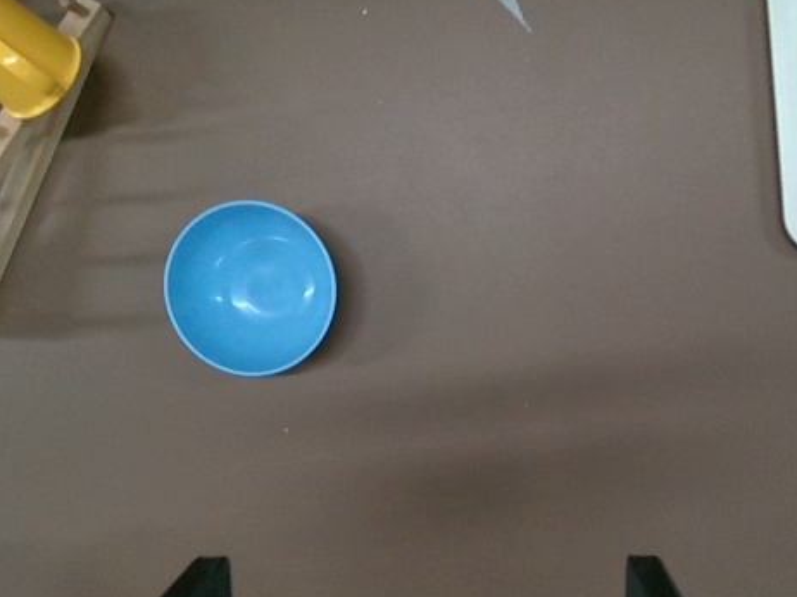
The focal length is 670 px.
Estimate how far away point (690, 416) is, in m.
0.55
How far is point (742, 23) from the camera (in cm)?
52.3
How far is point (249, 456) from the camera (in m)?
0.57
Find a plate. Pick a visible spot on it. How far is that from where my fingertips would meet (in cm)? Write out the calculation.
Where the fingertips would meet: at (431, 570), depth: about 16.4 cm
Plate: at (251, 283), depth: about 54.7 cm
Ahead = object depth - fingertip depth = 54.7 - 16.4 = 38.3 cm
Right of the fingertips: about -17.2 cm
Down from the fingertips: about -9.0 cm
Straight-line distance = sqrt(ahead^2 + right^2 + down^2) = sqrt(38.3^2 + (-17.2)^2 + (-9.0)^2) = 42.9 cm
